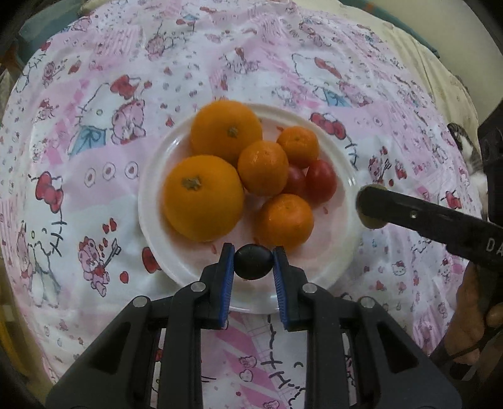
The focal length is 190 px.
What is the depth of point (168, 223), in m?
0.140
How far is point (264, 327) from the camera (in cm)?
13.7
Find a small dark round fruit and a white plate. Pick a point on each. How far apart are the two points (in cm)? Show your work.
Small dark round fruit: pixel (253, 262), depth ≈ 11.1 cm
White plate: pixel (163, 164), depth ≈ 15.4 cm
Difference in the image plane ≈ 10.4 cm
Depth difference = 15.4 − 11.1 = 4.3 cm
Straight-line distance = √(difference in the image plane² + depth difference²) = √(10.4² + 4.3²) = 11.3 cm
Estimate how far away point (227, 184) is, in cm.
12.3
